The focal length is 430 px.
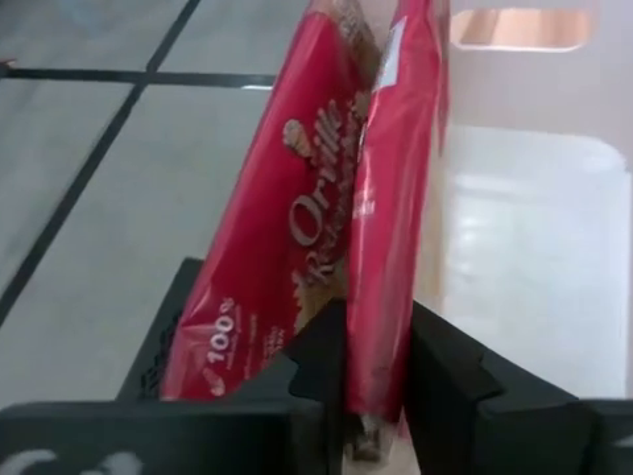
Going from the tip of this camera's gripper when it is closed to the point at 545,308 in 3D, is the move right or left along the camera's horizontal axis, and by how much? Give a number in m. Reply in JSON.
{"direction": "right", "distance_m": 0.085}

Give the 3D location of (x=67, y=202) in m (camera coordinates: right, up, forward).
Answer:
(-0.876, 0.123, 1.524)

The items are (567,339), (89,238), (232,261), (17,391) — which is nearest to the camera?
(232,261)

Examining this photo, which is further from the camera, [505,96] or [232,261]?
[505,96]

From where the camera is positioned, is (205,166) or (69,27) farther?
(69,27)

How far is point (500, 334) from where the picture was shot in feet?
0.588

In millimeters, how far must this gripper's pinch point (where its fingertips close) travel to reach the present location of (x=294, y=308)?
28

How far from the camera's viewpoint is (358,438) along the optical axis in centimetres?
8.0

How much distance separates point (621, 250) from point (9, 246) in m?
1.769

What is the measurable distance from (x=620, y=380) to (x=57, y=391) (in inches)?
52.84

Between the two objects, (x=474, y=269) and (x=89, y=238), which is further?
(x=89, y=238)

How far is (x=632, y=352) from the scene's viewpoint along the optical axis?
0.529ft

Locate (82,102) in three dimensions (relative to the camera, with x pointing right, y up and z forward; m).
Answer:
(-0.975, 0.563, 1.801)

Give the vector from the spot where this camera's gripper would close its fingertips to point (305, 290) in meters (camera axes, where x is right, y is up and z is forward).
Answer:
(-0.017, 0.004, 0.024)

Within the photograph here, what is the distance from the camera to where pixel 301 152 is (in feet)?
0.436

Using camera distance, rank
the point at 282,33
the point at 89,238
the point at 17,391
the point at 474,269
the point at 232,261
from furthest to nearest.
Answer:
1. the point at 282,33
2. the point at 89,238
3. the point at 17,391
4. the point at 474,269
5. the point at 232,261

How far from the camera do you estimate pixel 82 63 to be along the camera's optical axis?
194.6 centimetres

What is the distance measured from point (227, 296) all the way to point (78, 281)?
1412 millimetres

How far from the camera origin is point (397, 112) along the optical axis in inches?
3.62

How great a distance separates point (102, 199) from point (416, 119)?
1586 millimetres

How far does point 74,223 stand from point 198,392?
157.0 centimetres

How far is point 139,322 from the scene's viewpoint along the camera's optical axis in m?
1.199

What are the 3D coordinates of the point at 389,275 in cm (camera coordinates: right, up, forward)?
(1.4, -0.7, 8.2)

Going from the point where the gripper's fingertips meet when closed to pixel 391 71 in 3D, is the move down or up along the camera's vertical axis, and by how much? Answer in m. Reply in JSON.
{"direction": "up", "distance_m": 0.058}

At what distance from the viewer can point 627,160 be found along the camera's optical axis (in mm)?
199

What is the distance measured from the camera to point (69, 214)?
1495 millimetres

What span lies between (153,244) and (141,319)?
0.242 meters
